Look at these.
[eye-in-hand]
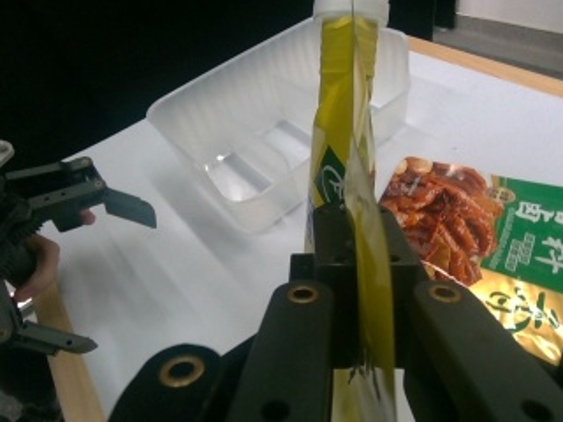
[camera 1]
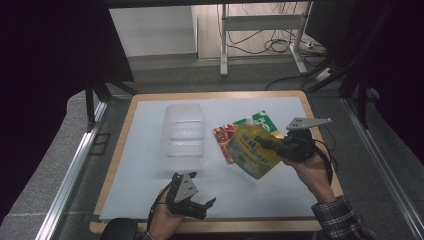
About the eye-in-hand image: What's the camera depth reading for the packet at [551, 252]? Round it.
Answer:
0.26 m
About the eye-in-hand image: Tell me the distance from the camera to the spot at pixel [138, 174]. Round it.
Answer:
0.46 m
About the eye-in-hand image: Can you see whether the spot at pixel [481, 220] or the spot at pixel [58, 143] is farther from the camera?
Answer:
the spot at pixel [58, 143]
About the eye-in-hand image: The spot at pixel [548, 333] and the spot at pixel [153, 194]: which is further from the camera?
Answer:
the spot at pixel [153, 194]
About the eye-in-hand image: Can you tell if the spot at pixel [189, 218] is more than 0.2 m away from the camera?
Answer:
yes
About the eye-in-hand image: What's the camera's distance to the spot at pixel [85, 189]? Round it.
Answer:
0.29 m
